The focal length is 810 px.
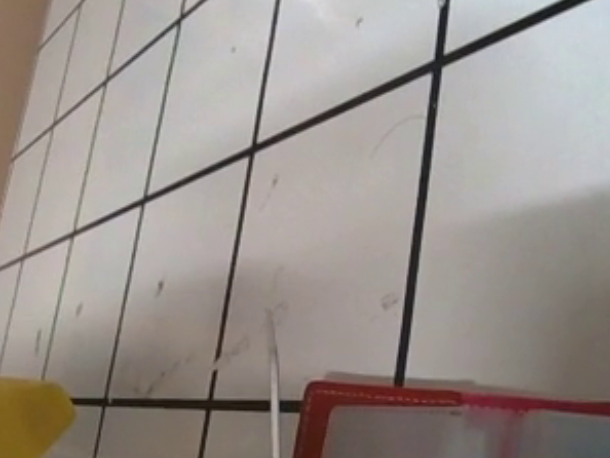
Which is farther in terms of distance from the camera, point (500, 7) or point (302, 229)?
point (302, 229)

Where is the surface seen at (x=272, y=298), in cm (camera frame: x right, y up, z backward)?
(-1.1, -2.4, -27.6)

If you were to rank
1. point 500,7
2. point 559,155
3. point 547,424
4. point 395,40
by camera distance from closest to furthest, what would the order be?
point 547,424, point 559,155, point 500,7, point 395,40

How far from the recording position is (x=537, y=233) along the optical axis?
0.191 m

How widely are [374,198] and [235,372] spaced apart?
8.3cm

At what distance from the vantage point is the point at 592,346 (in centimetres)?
17.0

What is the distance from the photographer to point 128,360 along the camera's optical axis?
14.21 inches

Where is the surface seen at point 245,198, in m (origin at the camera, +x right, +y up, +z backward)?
(-0.023, 0.011, -0.315)

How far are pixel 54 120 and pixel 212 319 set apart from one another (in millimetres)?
339

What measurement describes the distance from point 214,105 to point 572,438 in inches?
9.57

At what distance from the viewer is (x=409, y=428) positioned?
0.650ft

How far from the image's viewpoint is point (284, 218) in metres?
0.286

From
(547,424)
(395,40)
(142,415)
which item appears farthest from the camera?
(142,415)

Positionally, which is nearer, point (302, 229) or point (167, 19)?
point (302, 229)

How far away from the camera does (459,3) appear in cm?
24.2

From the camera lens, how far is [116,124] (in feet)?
1.541

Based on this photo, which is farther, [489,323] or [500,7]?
[500,7]

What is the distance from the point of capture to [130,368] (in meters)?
0.357

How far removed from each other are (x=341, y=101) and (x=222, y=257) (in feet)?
0.257

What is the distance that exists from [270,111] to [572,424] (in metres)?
0.189

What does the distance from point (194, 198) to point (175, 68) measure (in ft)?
0.308

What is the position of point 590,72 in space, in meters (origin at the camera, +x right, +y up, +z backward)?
(0.065, 0.035, -0.194)

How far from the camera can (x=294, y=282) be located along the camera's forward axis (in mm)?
269
